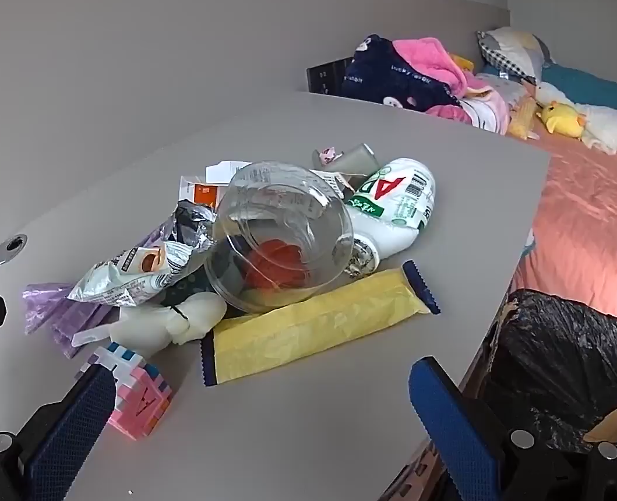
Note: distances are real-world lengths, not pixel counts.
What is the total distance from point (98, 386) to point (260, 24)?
65.1 cm

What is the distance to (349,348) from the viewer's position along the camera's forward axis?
21.8 cm

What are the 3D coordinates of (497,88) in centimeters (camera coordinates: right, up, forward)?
(85.3, 70.9, 130.4)

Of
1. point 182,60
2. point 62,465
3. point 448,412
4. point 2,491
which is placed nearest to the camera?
point 2,491

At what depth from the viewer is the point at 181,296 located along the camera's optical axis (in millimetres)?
228

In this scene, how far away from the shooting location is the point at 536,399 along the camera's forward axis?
1.246 feet

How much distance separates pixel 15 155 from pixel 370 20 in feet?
2.780

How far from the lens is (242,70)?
569mm

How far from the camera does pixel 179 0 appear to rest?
16.66 inches

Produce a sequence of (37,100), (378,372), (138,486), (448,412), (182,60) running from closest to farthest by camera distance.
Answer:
(448,412) < (138,486) < (378,372) < (37,100) < (182,60)

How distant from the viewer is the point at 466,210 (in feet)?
1.059

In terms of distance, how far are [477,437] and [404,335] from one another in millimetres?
157

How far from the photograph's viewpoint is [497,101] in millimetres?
909

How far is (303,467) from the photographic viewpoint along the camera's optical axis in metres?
0.161

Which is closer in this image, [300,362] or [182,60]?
[300,362]

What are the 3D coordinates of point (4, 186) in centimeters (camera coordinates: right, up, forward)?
(-38.7, 9.0, 33.4)

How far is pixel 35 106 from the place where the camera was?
1.087ft

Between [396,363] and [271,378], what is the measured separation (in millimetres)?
76

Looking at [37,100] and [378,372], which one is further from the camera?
[37,100]

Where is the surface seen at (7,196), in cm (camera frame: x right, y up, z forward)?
(-38.8, 7.7, 34.2)

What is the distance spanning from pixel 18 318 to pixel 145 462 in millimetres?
206

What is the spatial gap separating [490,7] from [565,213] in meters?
1.619

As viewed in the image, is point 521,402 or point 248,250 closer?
point 248,250
